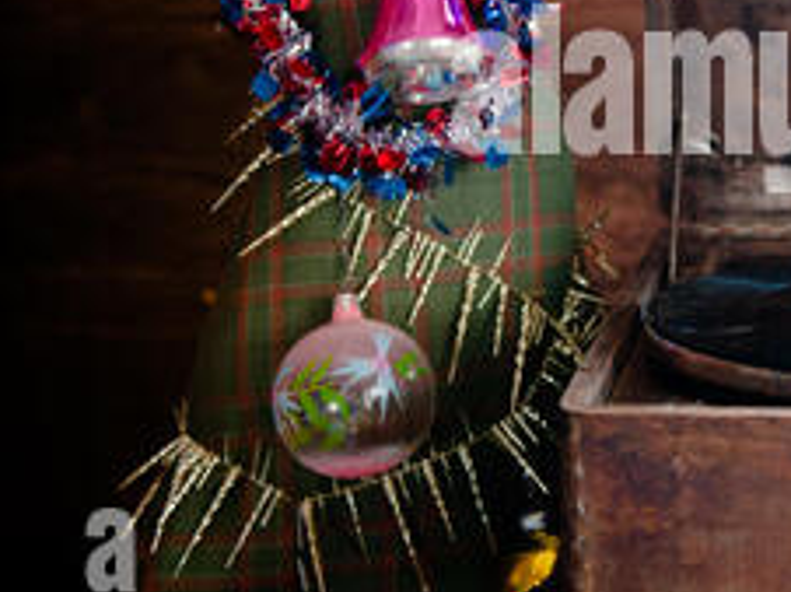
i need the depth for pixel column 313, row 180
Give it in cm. 81.6
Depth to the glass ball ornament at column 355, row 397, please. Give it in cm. 74.8
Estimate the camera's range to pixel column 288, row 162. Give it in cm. 83.3
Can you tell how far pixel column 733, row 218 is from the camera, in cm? 100.4
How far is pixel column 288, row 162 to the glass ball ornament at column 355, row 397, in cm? 13.8
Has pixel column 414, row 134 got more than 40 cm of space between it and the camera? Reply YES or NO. YES
